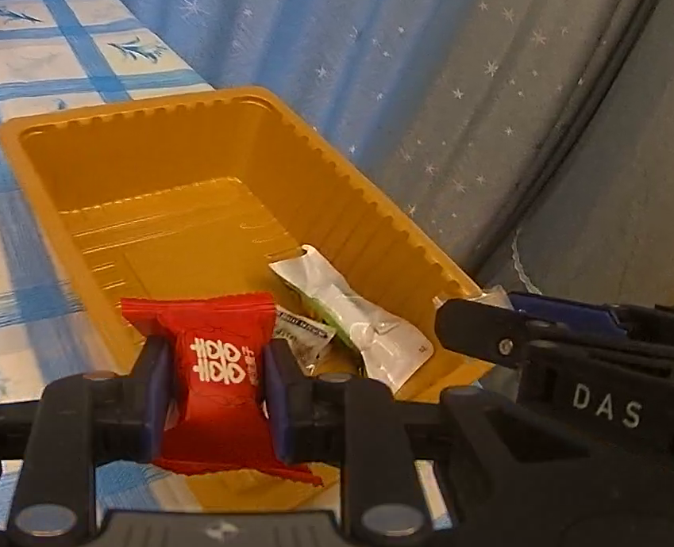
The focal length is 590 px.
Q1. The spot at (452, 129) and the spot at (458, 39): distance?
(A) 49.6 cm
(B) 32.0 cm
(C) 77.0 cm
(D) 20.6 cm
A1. (D) 20.6 cm

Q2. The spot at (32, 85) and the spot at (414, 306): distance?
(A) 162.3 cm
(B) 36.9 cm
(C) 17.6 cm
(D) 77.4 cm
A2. (B) 36.9 cm

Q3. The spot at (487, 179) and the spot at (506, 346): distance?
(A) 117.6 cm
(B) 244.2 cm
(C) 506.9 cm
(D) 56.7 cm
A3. (A) 117.6 cm

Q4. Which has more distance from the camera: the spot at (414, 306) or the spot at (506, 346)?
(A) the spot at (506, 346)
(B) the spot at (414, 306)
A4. (B) the spot at (414, 306)

